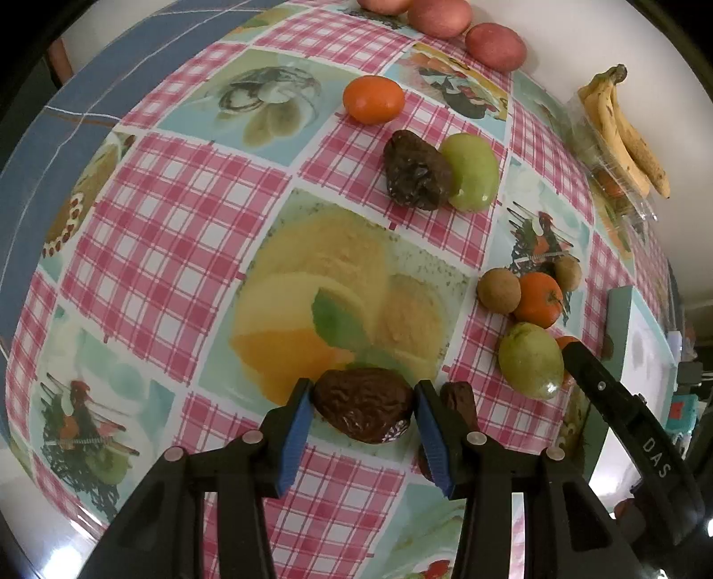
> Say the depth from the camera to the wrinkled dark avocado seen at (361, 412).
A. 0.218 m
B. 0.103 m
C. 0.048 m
B. 0.103 m
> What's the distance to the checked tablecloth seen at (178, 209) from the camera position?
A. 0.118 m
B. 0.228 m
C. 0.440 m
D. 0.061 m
A. 0.118 m
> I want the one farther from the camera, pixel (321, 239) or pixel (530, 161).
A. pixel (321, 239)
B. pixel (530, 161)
B. pixel (530, 161)
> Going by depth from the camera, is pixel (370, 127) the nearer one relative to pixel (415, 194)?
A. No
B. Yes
A. No
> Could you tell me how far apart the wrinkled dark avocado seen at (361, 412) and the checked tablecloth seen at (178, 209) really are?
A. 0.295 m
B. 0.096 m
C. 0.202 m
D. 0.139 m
D. 0.139 m
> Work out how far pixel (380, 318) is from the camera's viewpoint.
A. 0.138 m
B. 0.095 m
A. 0.138 m
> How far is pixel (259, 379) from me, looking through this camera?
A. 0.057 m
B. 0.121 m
B. 0.121 m
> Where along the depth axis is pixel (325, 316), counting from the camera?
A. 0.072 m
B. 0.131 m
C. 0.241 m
B. 0.131 m
